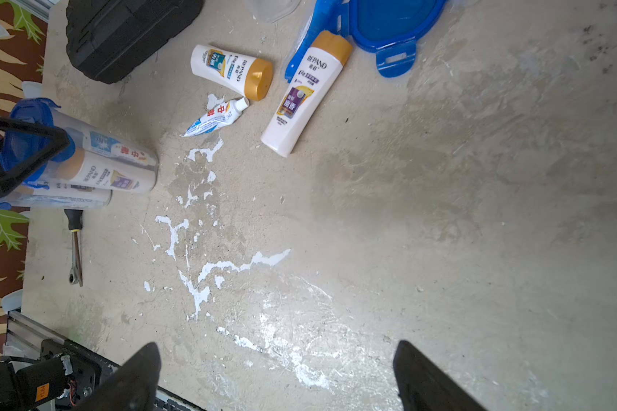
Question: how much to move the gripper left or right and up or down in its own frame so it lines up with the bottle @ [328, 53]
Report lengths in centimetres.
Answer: 5.1 to the right / 11.4 up

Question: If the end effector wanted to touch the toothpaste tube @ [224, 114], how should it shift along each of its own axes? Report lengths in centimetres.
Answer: 6.7 to the left / 5.8 up / 27.1 forward

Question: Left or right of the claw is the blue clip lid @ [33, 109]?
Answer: left

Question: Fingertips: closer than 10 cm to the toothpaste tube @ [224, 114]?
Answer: no

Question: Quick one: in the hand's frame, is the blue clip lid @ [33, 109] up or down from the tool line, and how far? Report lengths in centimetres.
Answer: 6.7 up

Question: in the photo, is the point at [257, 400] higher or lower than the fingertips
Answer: lower

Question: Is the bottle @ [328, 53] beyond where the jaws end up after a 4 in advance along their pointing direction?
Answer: yes

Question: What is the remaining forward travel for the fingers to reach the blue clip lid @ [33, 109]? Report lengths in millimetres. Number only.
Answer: 213

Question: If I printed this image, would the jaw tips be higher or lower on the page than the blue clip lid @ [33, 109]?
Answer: lower

